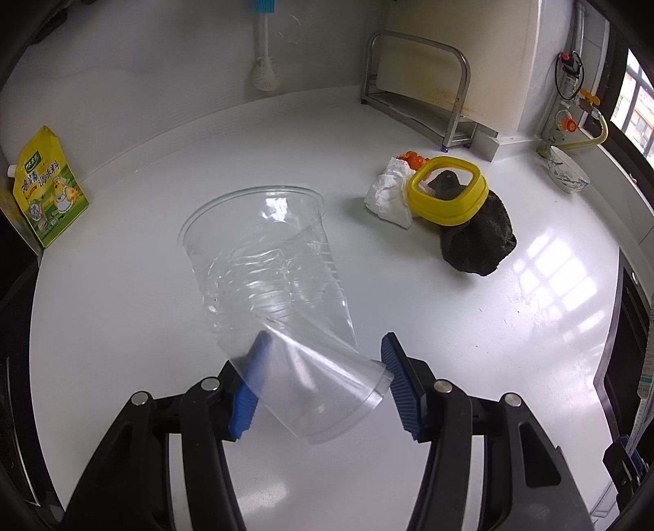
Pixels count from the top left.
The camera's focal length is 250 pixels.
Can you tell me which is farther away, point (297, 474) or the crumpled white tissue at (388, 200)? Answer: the crumpled white tissue at (388, 200)
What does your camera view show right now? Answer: Your gripper is at clear plastic containers over a white kitchen counter, with a yellow-rimmed item, a black plastic bag, a crumpled white tissue, a yellow pouch and a metal rack further back.
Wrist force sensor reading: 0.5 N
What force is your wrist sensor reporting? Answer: My wrist sensor is reporting 0.5 N.
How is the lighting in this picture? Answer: Bright, with reflected glare
